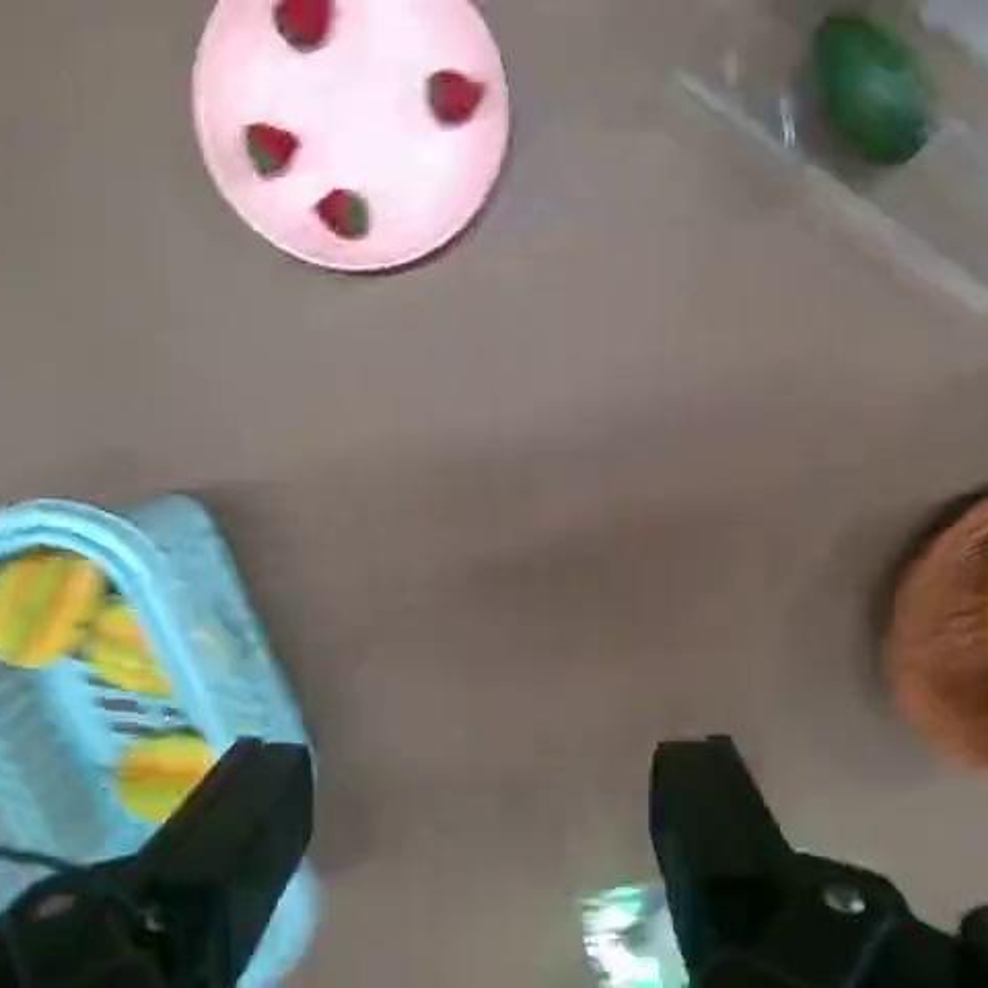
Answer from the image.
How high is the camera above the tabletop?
It's 585 millimetres up.

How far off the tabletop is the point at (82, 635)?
It's 55 millimetres up.

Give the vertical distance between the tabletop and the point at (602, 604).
It's 0 millimetres up.

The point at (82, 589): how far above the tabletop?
Its height is 58 millimetres.

